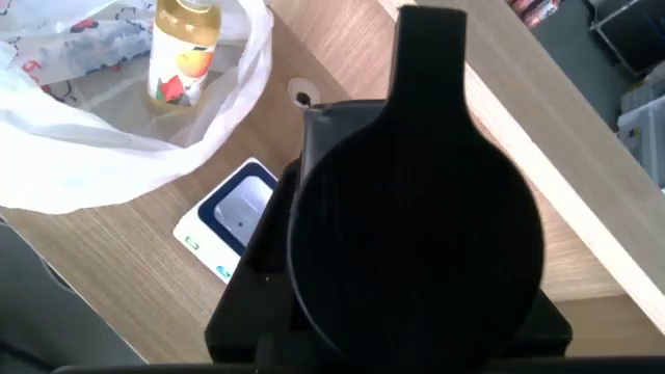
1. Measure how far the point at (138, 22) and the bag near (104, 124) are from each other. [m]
0.162
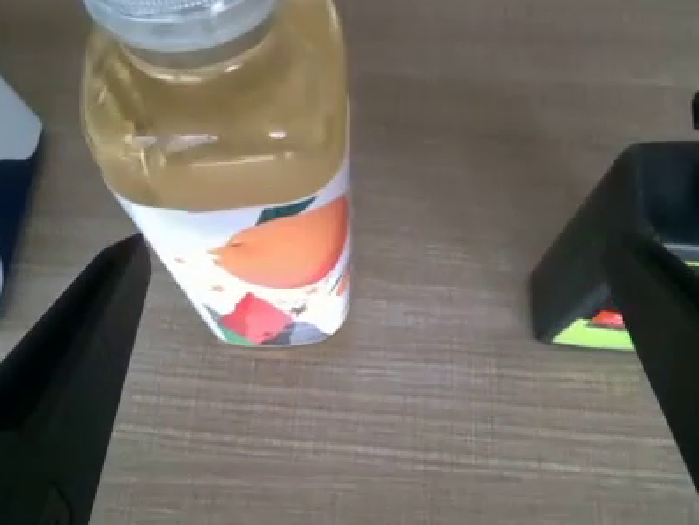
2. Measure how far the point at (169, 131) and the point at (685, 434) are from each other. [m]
0.111
